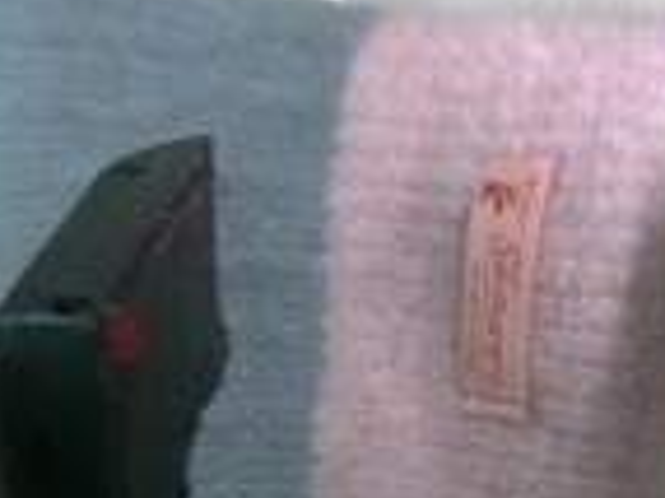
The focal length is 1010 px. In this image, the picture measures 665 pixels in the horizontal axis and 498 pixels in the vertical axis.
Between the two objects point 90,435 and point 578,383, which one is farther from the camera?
point 578,383

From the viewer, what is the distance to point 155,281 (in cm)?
8.2

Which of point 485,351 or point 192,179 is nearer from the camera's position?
point 192,179

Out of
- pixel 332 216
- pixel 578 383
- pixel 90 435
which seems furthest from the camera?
pixel 332 216

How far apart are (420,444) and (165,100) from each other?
0.222 feet

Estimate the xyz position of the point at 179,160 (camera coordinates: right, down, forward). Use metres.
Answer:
(-0.015, -0.009, 0.097)

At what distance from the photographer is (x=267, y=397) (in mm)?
141

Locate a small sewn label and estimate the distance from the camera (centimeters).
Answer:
[504,286], 12.1 centimeters

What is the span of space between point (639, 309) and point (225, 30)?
3.07 inches

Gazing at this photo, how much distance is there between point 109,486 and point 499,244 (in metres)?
0.061

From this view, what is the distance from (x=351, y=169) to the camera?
0.138m

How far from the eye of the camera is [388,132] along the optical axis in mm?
135

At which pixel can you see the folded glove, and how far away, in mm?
(276,328), 142 mm

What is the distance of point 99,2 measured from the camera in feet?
0.533

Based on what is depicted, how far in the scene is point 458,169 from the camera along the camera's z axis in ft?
0.418

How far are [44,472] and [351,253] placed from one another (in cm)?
6.7

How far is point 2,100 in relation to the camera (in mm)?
164

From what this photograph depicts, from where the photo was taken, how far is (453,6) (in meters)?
0.168

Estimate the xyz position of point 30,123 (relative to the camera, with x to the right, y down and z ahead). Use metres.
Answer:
(-0.048, -0.020, 0.162)
